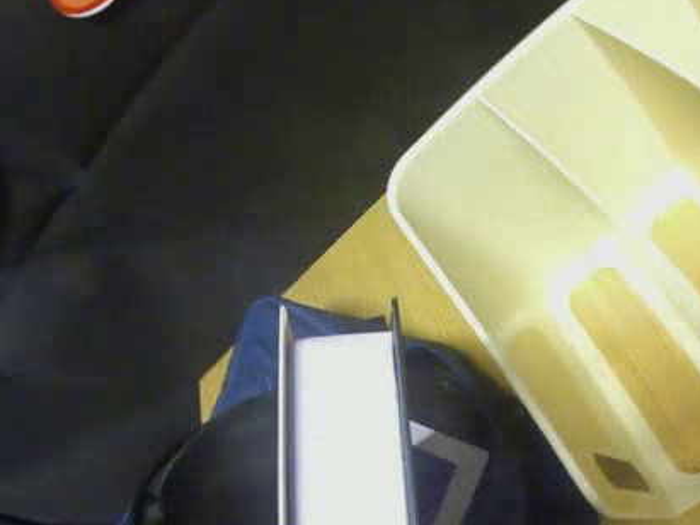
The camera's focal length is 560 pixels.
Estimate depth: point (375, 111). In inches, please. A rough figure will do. 21 inches.
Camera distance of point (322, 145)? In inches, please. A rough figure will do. 21 inches.
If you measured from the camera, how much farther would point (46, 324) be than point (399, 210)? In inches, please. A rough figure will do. 10 inches.
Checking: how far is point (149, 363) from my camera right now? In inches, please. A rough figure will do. 25 inches.
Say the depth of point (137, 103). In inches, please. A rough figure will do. 17 inches.
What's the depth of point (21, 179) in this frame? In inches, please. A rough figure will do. 17 inches.
